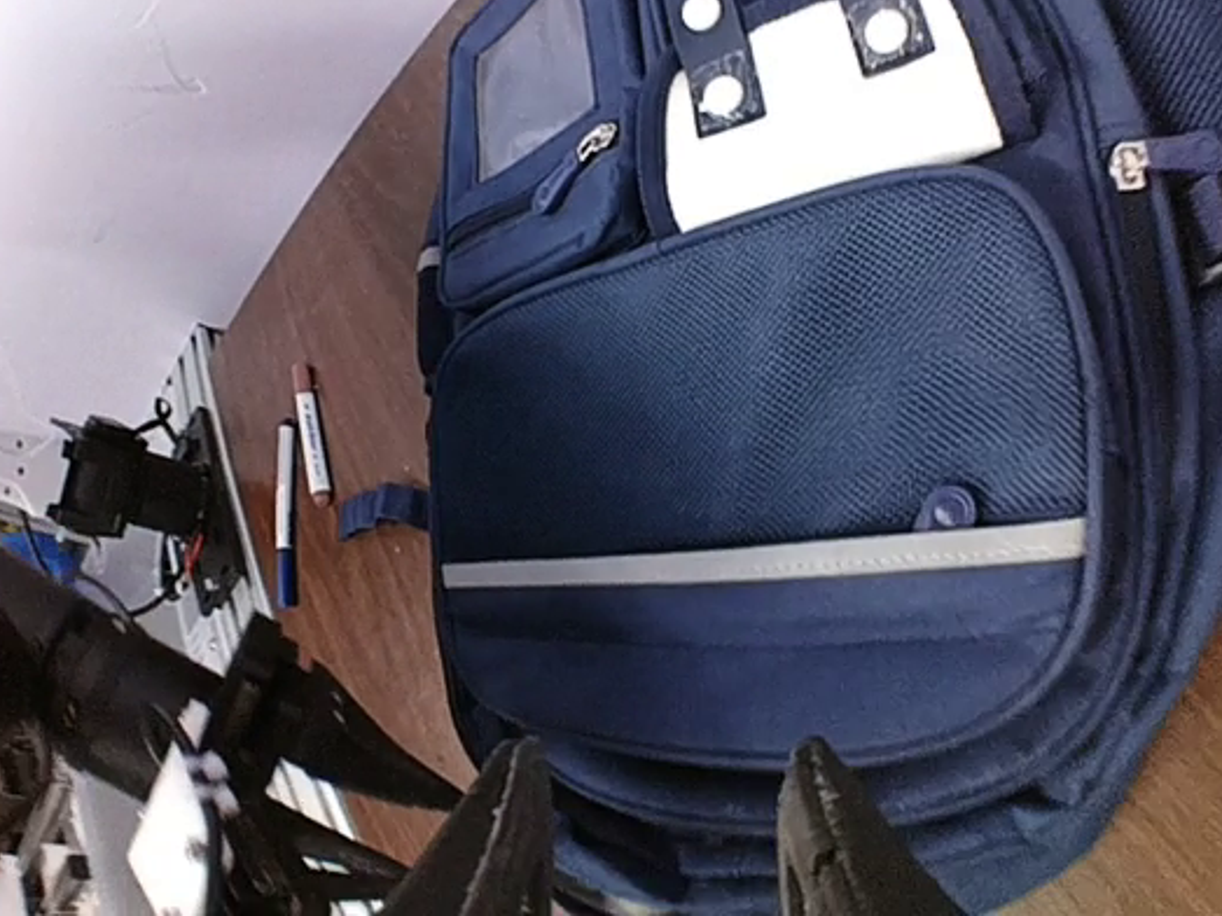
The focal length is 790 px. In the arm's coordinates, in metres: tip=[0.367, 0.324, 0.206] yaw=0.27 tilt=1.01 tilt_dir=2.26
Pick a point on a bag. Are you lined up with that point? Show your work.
Bag: at (863, 272)
Where the gripper would land, going straight down: (908, 733)
Offset right in the image: about 0.008 m (as if seen from straight overhead; perspective puts the point's pixel left of the landing spot)
Offset up in the image: about 0.119 m
Image right, in the arm's axes = (cos(yaw), sin(yaw)) = (cos(0.27), sin(0.27)) = (0.964, 0.267)
Image up, in the arm's axes = (-sin(yaw), cos(yaw)) = (-0.267, 0.964)
Move = offset right * image right + offset up * image up = 0.008 * (0.964, 0.267) + 0.119 * (-0.267, 0.964) = (-0.024, 0.117) m
New position = tip + move = (0.367, 0.324) + (-0.024, 0.117) = (0.343, 0.441) m
Distance to move = sqrt((-0.024)^2 + 0.117^2) = 0.119 m
Lined up (within 0.02 m)? 0.119 >= 0.02, so no
